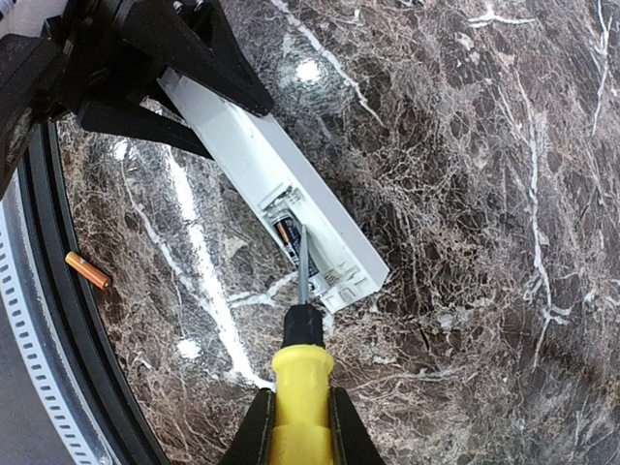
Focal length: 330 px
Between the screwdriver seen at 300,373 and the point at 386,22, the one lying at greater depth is the point at 386,22.
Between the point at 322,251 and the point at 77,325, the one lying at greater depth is the point at 77,325.
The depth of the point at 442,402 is 208mm.
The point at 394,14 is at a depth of 199mm.
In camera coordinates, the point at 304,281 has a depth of 124mm.
